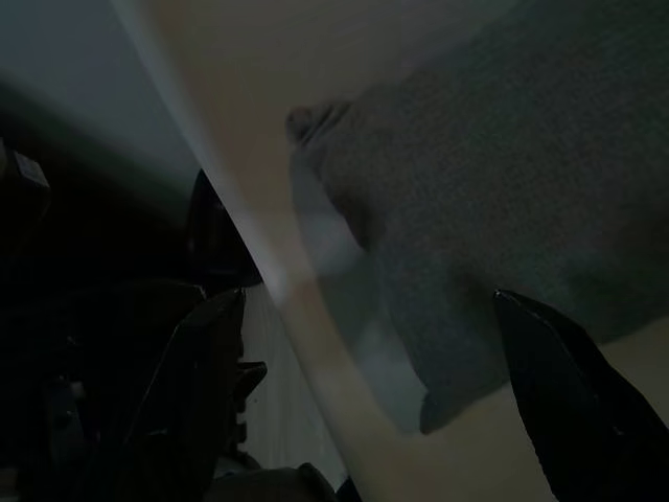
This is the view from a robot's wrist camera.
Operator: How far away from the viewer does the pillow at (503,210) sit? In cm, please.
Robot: 13.9
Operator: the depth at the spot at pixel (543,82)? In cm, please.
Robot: 13.8
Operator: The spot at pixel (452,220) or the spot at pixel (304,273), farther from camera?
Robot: spot at pixel (304,273)
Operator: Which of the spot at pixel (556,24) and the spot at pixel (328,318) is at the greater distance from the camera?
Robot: spot at pixel (328,318)
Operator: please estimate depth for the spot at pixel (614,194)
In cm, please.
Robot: 12.4
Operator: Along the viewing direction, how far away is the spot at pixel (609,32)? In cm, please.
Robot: 13.0
